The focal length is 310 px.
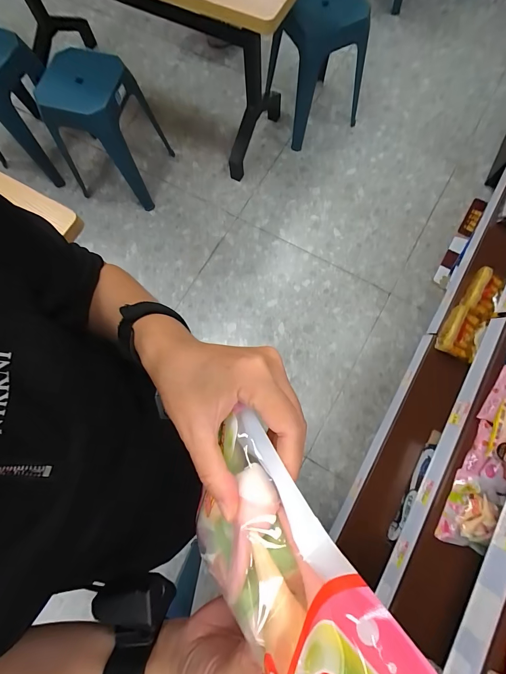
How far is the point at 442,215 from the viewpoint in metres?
1.450

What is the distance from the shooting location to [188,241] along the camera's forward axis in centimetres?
152.4

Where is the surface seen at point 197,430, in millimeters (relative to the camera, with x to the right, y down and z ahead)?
(-33, 55, 184)

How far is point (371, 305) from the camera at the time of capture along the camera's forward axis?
136.8cm

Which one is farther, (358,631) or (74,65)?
(74,65)

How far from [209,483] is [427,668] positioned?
0.377 ft

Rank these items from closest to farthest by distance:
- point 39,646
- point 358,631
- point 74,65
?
point 358,631 < point 39,646 < point 74,65

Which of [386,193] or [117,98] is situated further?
[386,193]

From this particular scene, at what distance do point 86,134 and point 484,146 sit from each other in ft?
6.214

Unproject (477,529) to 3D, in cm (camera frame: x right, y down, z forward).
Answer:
(52.1, 44.9, 73.0)

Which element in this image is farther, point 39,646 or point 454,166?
point 454,166

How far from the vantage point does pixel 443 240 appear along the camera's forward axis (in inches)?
55.82

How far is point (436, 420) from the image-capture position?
3.599ft

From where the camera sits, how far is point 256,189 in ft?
4.992

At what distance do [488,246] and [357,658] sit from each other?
1.508m

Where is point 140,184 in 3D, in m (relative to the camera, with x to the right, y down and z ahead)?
(-0.490, -0.666, 1.371)

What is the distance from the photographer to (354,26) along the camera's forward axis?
3.735ft

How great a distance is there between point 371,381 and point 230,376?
1281mm

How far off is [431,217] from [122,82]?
1384mm

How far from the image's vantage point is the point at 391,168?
1.536 metres

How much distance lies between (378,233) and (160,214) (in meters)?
1.032

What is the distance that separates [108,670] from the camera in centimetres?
24.9

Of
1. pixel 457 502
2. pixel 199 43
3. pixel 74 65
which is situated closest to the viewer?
pixel 457 502
